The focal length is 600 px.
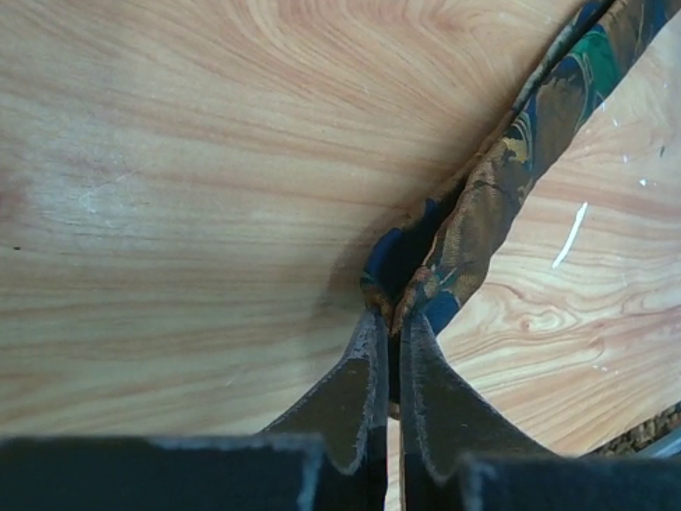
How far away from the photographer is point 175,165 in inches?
5.02

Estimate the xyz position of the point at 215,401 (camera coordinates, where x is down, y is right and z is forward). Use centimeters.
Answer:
(3.4, -2.9, 14.4)

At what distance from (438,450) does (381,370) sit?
35 mm

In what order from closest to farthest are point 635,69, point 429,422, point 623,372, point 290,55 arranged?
point 429,422
point 290,55
point 635,69
point 623,372

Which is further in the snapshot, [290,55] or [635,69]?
[635,69]

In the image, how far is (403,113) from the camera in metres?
0.168

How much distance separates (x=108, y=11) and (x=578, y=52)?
16.1 cm

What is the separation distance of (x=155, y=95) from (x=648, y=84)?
237mm

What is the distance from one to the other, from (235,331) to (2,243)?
0.052 m

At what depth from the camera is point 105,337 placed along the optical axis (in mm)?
124

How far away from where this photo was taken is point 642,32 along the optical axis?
0.770 ft

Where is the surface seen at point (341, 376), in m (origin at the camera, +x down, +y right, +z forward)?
(0.020, 0.000, 0.101)

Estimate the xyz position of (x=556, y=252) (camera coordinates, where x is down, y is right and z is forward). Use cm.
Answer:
(-0.1, 8.8, 23.8)

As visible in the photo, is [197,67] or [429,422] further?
[197,67]

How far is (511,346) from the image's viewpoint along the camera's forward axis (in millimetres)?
226

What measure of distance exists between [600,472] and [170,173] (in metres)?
0.111

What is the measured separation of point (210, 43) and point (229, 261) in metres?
0.047

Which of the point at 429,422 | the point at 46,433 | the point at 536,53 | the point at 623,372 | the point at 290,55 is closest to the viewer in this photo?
the point at 429,422

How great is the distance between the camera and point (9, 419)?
0.378ft

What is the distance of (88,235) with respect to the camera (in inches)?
4.68

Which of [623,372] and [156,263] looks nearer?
[156,263]

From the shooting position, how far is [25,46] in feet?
0.351

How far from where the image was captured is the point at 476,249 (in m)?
0.172
